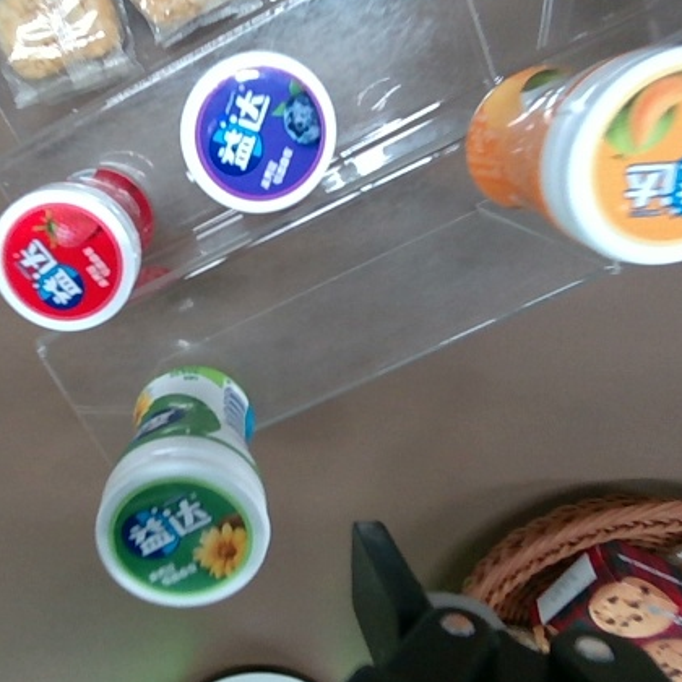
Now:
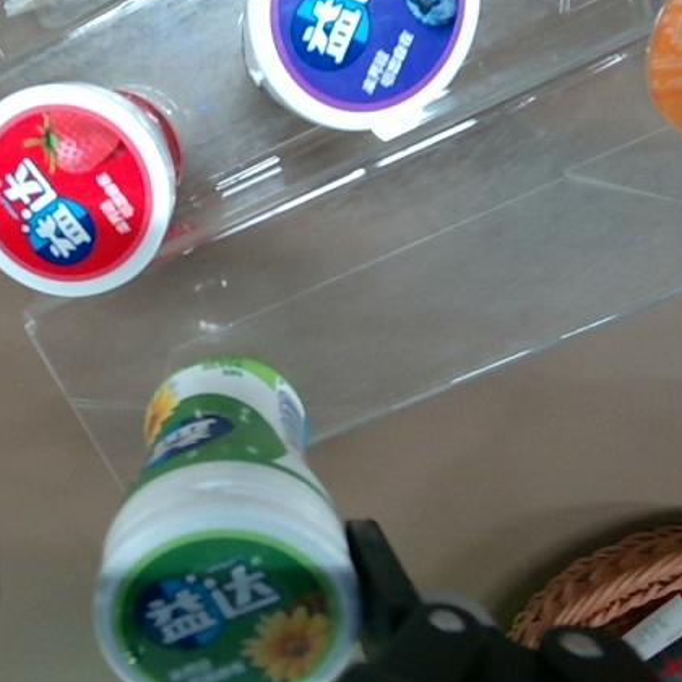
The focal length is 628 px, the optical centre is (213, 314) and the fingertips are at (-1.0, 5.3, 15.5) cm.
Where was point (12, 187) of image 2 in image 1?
[25, 258]
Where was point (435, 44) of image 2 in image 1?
[308, 155]
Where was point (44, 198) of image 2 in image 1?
[48, 265]
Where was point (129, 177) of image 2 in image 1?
[105, 250]
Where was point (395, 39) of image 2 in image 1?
[280, 153]
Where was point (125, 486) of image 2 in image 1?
[113, 462]
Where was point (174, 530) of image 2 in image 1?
[141, 480]
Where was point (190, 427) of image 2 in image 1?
[157, 418]
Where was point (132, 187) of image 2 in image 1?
[108, 256]
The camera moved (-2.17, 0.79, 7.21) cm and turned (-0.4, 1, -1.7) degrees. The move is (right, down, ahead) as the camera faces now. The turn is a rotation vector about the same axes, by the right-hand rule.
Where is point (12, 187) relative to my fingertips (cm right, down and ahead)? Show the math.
Same point in image 1: (25, 258)
Lens distortion: small
Without the rotation = (25, 258) rotated by (0.4, -1, 1.7) degrees = (15, 248)
Parallax in y = 248 - 187 = 61 px
Pixels from centre = 248 - 314 = -66 px
Depth = (focal length × move down - pixels from centre × move ahead) / parallax = (628 × 0.79 - (-66) × 7.21) / 61 = (496.12 - (-475.86)) / 61 = 971.98 / 61 = 15.9 cm
Right of the camera = (x - centre x) × depth / focal length = (12 - 213) × 15.9 / 628 = -5.1 cm
Down from the camera = (y - centre y) × depth / focal length = (187 - 314) × 15.9 / 628 = -3.2 cm
Offset = (right, down, depth) - fingertips = (-5.1, -3.2, 15.9) - (-1.0, 5.3, 15.5) = (-4.1, -8.5, 0.4) cm
Would the fingertips close on that exact spot? no
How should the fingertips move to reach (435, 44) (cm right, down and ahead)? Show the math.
Same point in image 1: (308, 155)
Lens distortion: small
Without the rotation = (308, 155) rotated by (0.4, -1, 1.7) degrees = (302, 153)
Parallax in x = 302 - 435 = -133 px
Pixels from centre = 302 - 213 = 89 px
Depth = (focal length × move right - pixels from centre × move ahead) / parallax = (628 × (-2.17) - 89 × 7.21) / (-133) = (-1362.76 - 641.69) / (-133) = -2004.45 / (-133) = 15.1 cm
Right of the camera = (x - centre x) × depth / focal length = (435 - 213) × 15.1 / 628 = 5.3 cm
Down from the camera = (y - centre y) × depth / focal length = (44 - 314) × 15.1 / 628 = -6.5 cm
Offset = (right, down, depth) - fingertips = (5.3, -6.5, 15.1) - (-1.0, 5.3, 15.5) = (6.3, -11.8, -0.4) cm
Would the fingertips close on that exact spot? no
